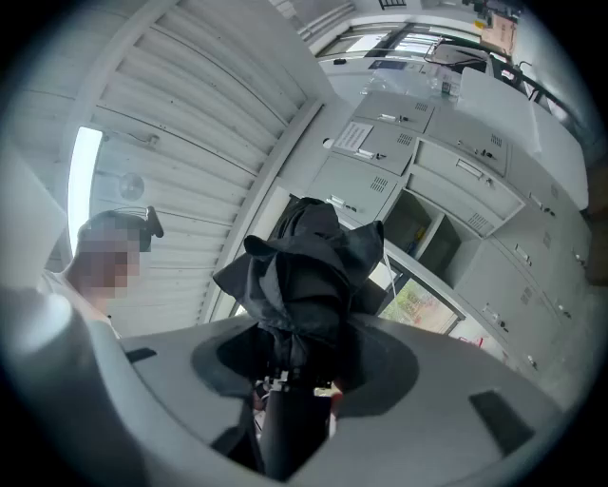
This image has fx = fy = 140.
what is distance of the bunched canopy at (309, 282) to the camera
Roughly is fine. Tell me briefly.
Roughly 92 mm.

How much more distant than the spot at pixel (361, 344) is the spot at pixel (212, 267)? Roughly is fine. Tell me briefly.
1804 mm farther.

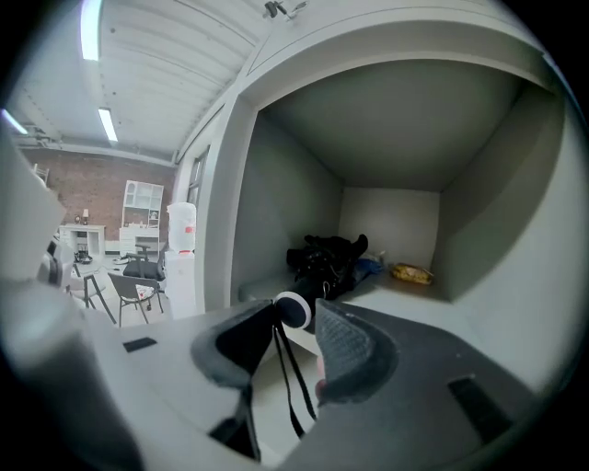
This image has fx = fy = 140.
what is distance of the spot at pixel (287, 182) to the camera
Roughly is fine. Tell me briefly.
Roughly 212 mm.

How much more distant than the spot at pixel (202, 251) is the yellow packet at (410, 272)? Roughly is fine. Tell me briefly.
151 mm farther.

